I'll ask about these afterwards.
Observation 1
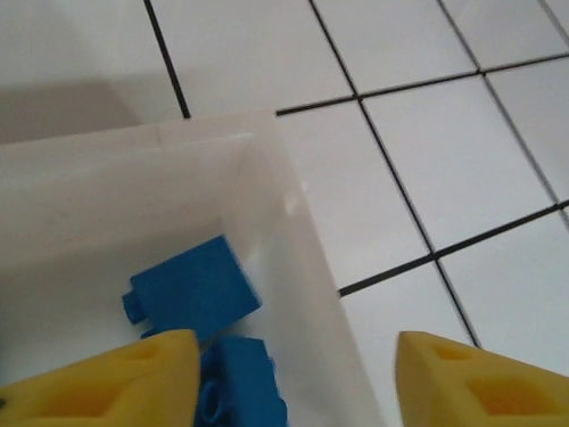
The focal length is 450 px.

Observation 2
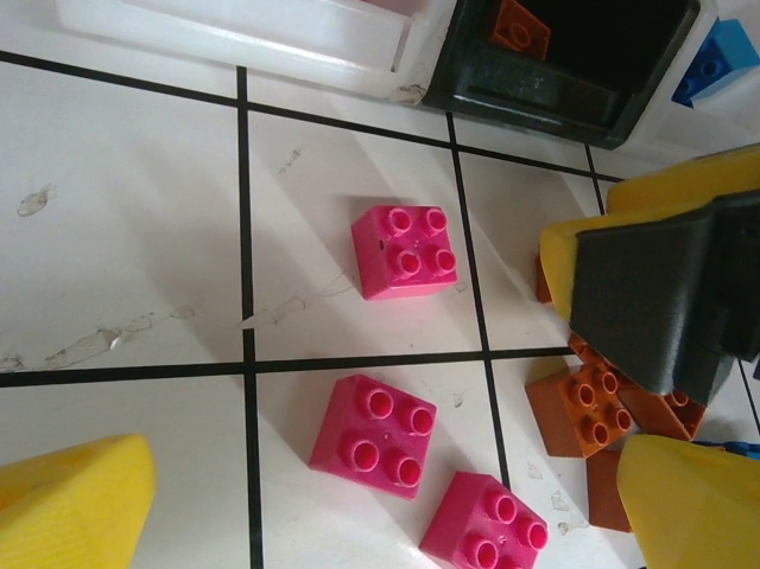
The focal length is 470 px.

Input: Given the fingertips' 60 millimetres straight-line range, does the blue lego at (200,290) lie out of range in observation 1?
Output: Yes
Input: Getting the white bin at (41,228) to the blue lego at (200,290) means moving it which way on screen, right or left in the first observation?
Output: Right
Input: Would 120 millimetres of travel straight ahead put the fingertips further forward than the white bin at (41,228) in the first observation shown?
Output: Yes
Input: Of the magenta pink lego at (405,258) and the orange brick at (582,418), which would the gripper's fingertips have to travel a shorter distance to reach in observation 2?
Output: The magenta pink lego
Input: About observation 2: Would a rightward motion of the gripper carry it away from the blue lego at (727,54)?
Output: No
